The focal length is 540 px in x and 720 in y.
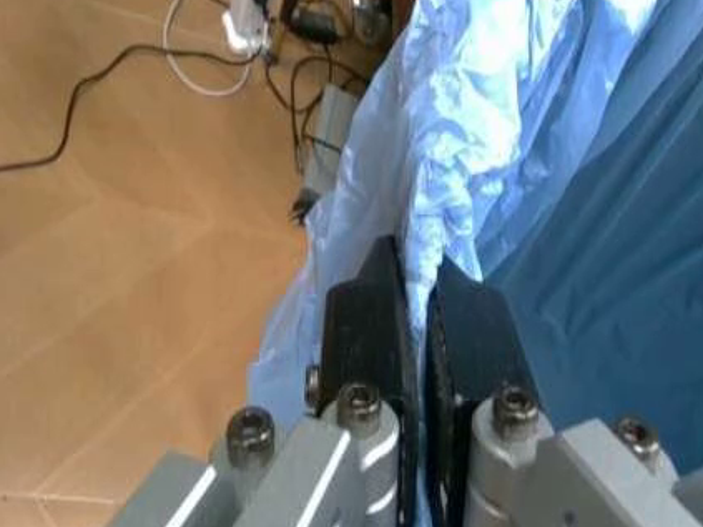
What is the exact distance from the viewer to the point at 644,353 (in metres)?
0.214

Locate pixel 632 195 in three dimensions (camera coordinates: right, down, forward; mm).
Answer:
(98, -18, 184)

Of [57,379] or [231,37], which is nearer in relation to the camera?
[57,379]

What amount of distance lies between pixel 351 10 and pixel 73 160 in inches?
29.24

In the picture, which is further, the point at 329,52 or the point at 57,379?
the point at 329,52

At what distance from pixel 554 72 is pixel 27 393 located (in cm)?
82.0

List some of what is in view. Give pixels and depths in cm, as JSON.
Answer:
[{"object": "light-blue bag", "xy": [665, 185], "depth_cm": 18.1}]

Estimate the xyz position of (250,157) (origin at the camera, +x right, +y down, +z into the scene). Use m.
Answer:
(-0.200, -0.159, 1.082)

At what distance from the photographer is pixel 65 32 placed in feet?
3.493

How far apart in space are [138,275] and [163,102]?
1.019 feet

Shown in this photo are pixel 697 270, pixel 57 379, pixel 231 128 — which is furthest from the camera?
pixel 231 128

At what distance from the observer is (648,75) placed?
158mm

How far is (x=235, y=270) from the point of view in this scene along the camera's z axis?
0.957 meters

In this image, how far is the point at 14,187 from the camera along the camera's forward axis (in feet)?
2.913

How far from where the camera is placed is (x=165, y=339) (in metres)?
0.861

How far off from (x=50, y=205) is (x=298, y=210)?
42.4 centimetres

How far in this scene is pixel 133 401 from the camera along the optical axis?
802mm

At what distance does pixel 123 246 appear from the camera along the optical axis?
90.6cm
